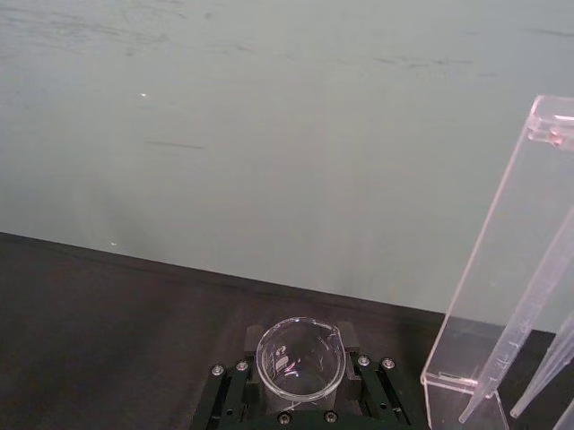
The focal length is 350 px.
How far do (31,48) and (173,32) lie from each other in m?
0.282

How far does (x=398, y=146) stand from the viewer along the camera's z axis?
579mm

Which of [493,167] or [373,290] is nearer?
[493,167]

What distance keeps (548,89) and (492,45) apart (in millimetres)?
101

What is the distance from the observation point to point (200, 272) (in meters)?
0.326

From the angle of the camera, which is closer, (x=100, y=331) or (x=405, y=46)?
(x=100, y=331)

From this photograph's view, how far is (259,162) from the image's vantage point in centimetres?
65.3

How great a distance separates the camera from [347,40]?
0.516 meters

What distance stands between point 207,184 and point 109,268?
0.401 m

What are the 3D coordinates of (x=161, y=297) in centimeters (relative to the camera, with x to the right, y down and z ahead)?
(-10.2, 6.8, 29.1)

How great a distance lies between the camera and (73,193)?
782 mm

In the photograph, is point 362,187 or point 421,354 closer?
point 421,354

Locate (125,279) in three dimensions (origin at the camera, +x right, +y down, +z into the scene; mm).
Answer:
(-139, 56, 306)

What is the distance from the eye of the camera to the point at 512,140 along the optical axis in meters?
0.531

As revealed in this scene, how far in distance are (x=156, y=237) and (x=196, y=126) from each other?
0.980 ft

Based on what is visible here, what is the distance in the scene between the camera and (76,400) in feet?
0.701

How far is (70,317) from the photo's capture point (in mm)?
268

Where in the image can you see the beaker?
(301,366)
